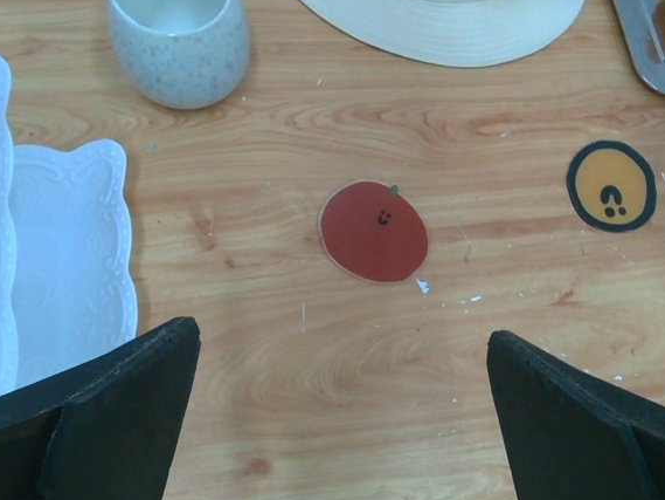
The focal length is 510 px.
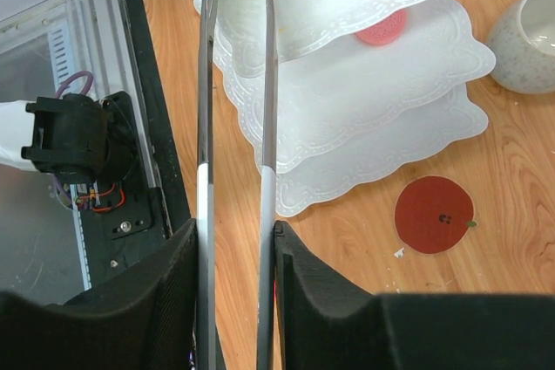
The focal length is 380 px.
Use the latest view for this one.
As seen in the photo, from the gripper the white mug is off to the right.
